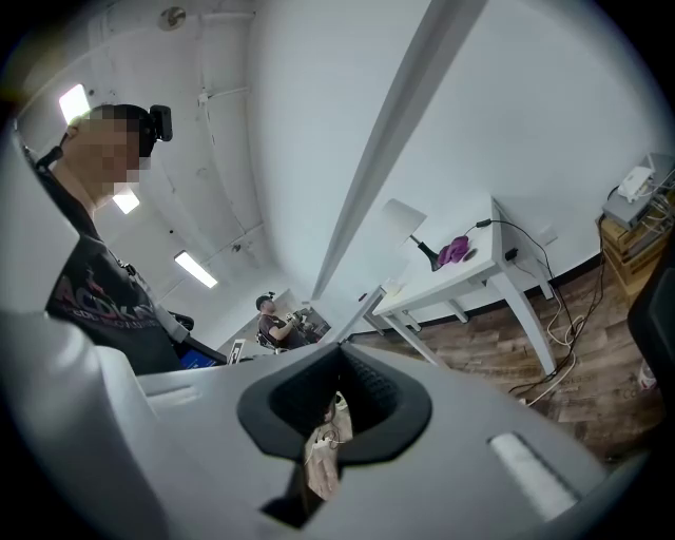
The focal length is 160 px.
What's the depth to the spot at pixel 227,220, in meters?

2.294 meters.

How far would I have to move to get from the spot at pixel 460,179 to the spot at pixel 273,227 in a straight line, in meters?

2.686 meters.

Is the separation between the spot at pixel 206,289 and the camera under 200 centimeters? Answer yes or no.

No.

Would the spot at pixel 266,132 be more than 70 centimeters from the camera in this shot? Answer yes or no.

Yes.

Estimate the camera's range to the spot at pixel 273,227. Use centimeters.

264.1 centimeters.

